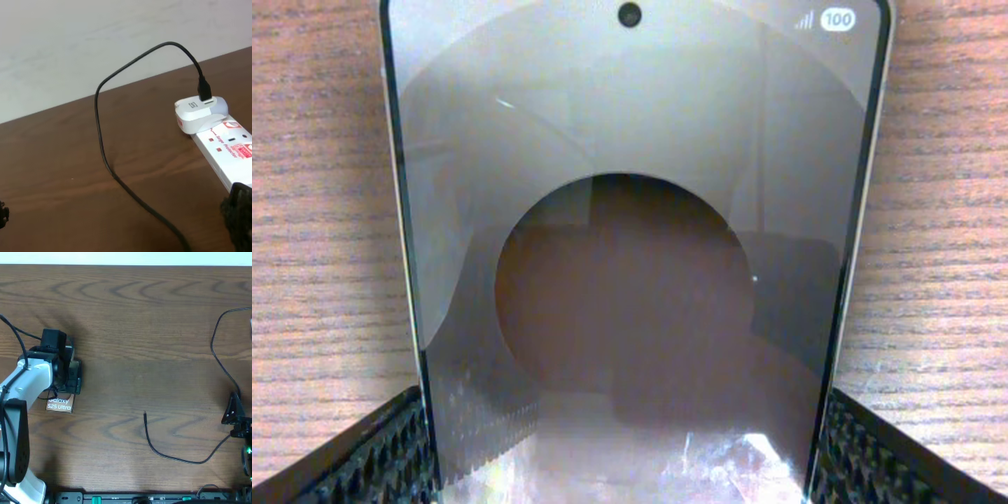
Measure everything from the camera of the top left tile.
Operator: Do you know how far the fingertips are from the white adapter at (201,111)?
Robot: About 26.4 centimetres
